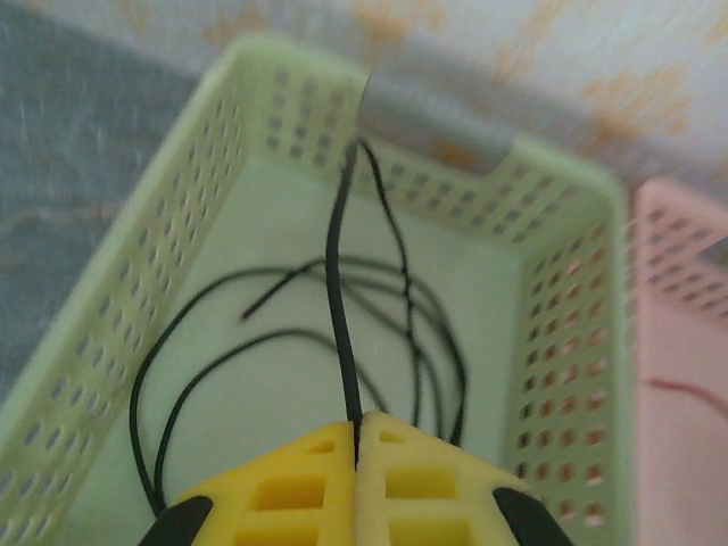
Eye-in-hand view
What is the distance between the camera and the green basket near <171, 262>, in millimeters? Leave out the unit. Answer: 207
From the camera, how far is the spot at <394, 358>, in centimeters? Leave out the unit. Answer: 24.7
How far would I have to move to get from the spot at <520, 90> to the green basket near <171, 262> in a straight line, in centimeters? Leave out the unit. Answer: 20.6
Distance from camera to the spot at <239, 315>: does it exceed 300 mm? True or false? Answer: false
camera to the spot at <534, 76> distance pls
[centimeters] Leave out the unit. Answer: 23.9
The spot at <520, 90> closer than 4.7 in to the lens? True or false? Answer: false
